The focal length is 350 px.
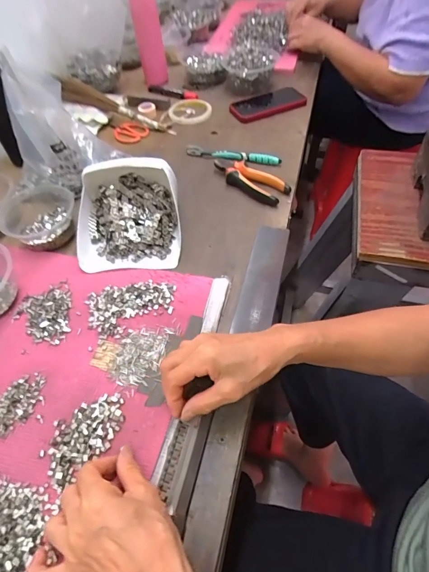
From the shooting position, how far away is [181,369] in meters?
0.329

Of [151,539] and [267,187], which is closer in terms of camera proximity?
[151,539]

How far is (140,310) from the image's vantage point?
456mm

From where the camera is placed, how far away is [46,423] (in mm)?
376

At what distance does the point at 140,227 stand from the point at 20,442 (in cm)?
31.2

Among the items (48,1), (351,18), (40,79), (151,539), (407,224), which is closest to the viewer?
(151,539)

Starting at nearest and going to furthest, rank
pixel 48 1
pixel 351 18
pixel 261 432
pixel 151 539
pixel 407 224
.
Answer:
pixel 151 539
pixel 407 224
pixel 48 1
pixel 261 432
pixel 351 18

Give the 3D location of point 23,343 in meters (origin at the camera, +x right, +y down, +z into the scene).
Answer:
(-0.242, 0.072, 0.439)

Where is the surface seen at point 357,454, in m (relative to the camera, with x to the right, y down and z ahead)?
(0.215, 0.253, 0.519)

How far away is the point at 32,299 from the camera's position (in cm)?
47.5

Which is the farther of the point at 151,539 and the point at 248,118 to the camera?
the point at 248,118

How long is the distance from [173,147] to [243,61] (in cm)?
29.0

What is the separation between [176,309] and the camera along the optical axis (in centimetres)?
45.6

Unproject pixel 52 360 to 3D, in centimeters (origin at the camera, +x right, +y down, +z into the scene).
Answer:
(-19.8, 9.1, 42.2)

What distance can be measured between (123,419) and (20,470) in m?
0.110

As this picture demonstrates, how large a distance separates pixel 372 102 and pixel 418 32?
0.595 feet

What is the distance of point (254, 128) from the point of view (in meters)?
0.725

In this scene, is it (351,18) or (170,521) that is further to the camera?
(351,18)

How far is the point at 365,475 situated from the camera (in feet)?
1.631

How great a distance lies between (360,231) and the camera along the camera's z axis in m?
0.581

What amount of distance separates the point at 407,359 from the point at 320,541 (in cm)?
31.0

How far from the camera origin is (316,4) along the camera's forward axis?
100.3 cm

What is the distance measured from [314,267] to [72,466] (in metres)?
0.822
